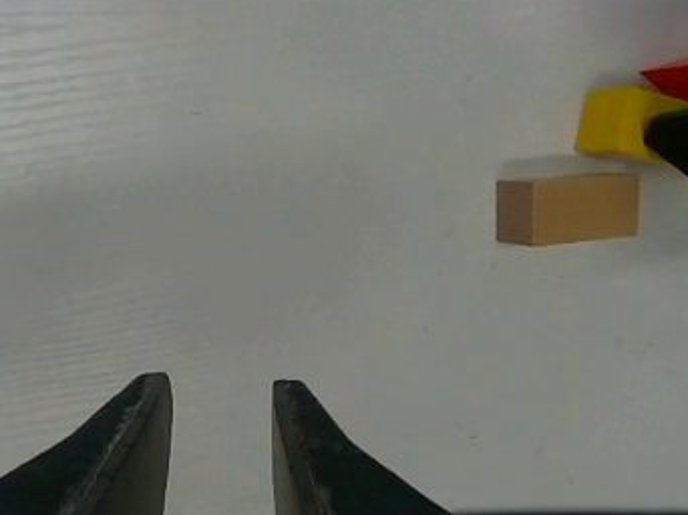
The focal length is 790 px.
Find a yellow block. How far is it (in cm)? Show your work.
Pixel: (616, 115)
Endpoints: (630, 157), (636, 87)
Size in the image = √((636 - 630)² + (157 - 87)²) = 70 px
True size ≈ 2.7 cm
Depth = focal length · true size / size in the image = 790 · 2.7 / 70 = 30.5 cm
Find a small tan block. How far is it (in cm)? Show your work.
Pixel: (564, 210)
Endpoints: (498, 214), (638, 203)
Size in the image = √((638 - 498)² + (214 - 203)²) = 140 px
True size ≈ 5.5 cm
Depth = focal length · true size / size in the image = 790 · 5.5 / 140 = 31.0 cm
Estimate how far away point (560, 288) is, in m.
0.333
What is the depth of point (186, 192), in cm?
27.8
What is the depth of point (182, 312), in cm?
28.5
